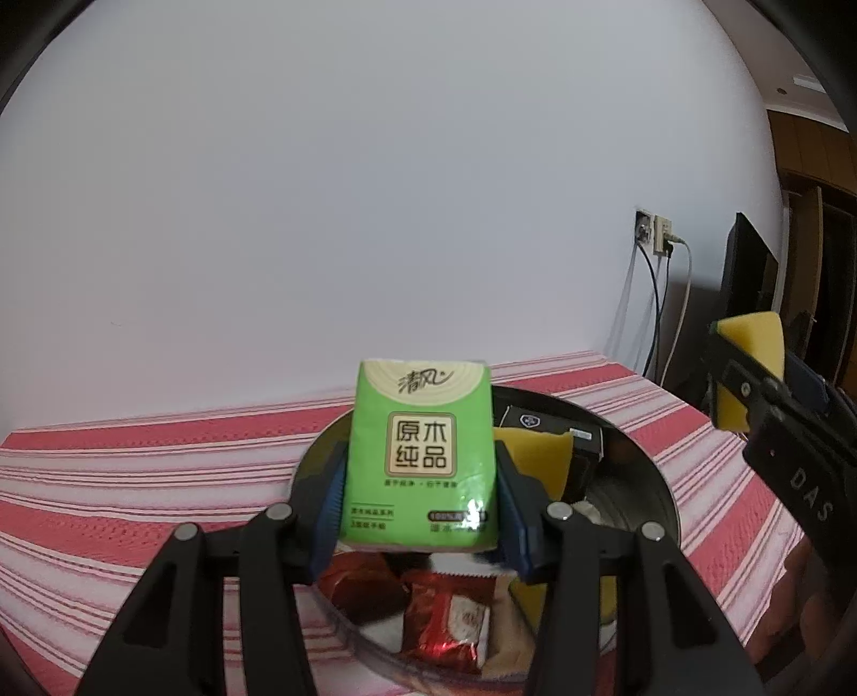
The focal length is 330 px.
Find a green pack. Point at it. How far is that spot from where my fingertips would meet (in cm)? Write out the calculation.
Where the fingertips would meet: pixel (424, 452), depth ≈ 13.1 cm
Green pack: pixel (421, 448), depth ≈ 11.3 cm
Forward = object depth - fingertip depth = 11.3 - 13.1 = -1.8 cm
Right of the fingertips ≈ -0.1 cm
Down from the fingertips ≈ -0.6 cm
Distance = sqrt(forward^2 + right^2 + down^2) = sqrt((-1.8)^2 + (-0.1)^2 + (-0.6)^2) = 1.9 cm
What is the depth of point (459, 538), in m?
0.098
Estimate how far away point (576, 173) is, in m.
0.409
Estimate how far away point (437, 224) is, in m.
0.378
